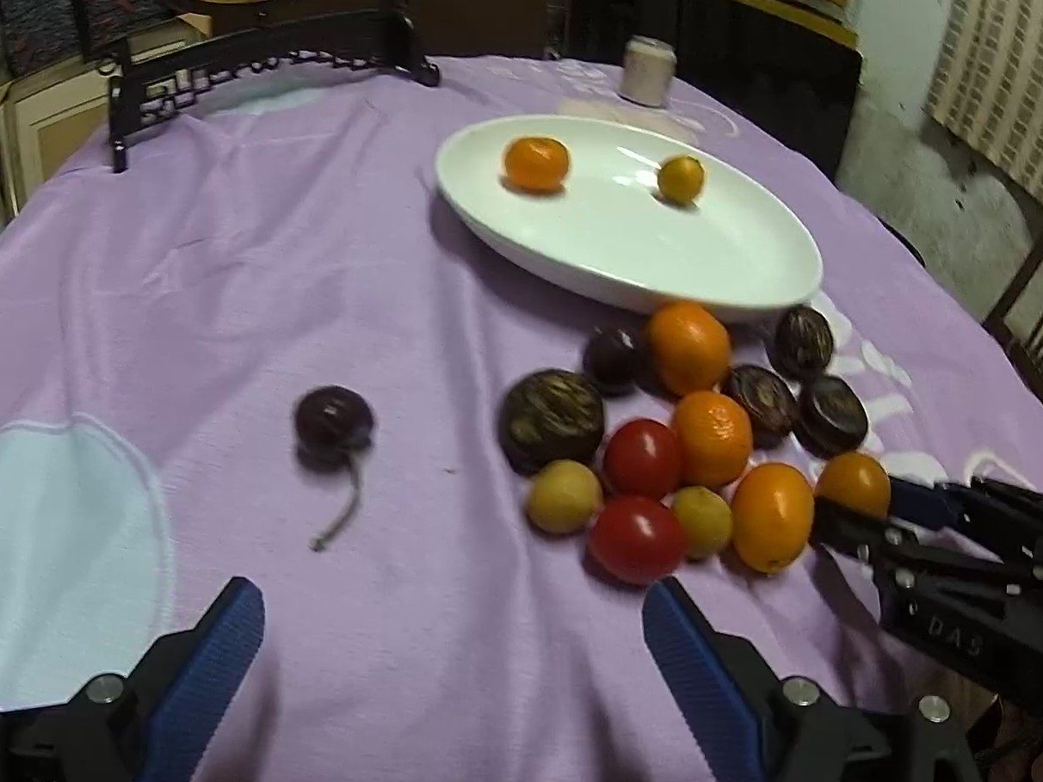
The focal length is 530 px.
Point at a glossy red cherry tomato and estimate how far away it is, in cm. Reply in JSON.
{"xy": [639, 541], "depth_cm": 15.7}
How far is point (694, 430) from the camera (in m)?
0.18
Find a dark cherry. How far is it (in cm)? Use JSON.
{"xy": [615, 358], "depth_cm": 20.8}
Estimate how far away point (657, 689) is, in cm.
14.3
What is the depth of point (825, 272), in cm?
31.0
